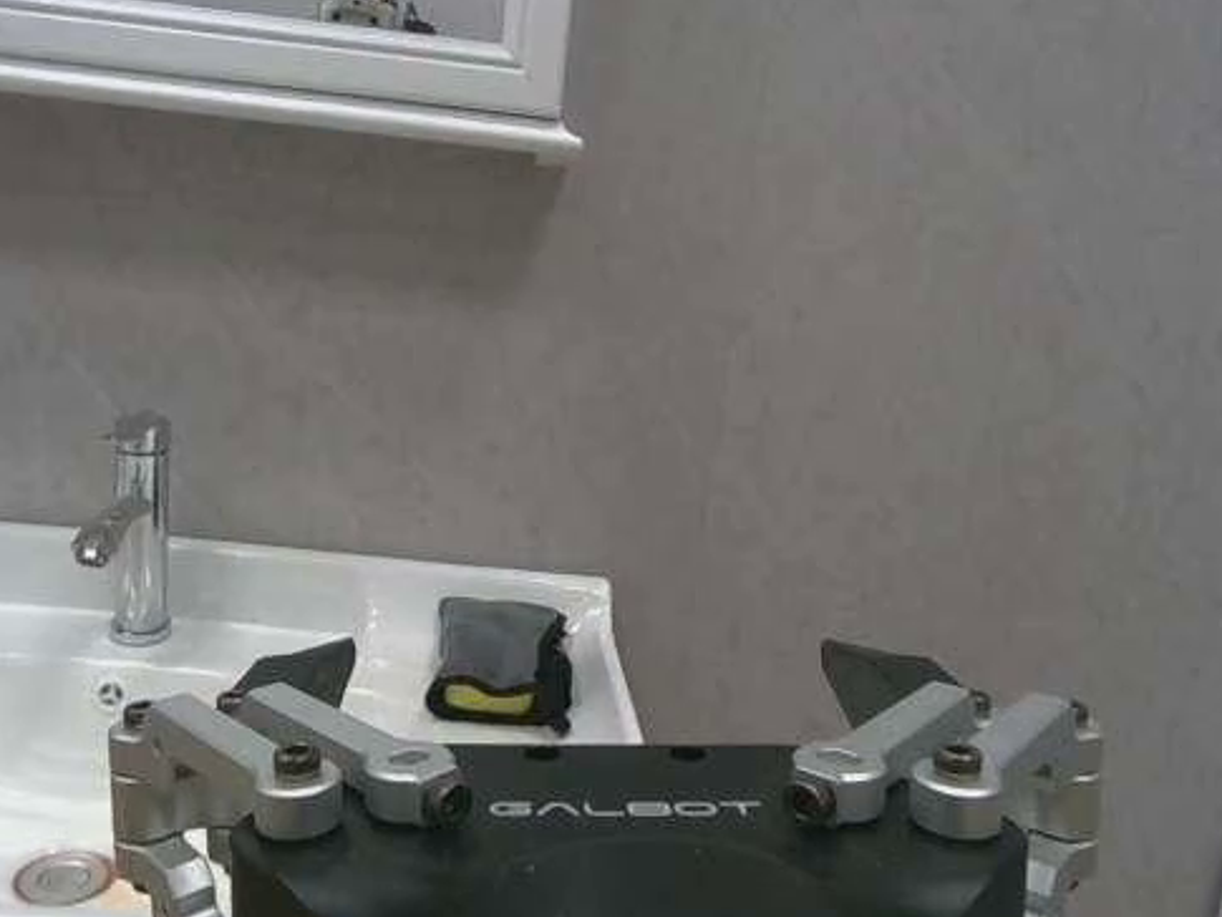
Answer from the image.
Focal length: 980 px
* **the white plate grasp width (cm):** not visible
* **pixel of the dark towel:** (x=497, y=661)
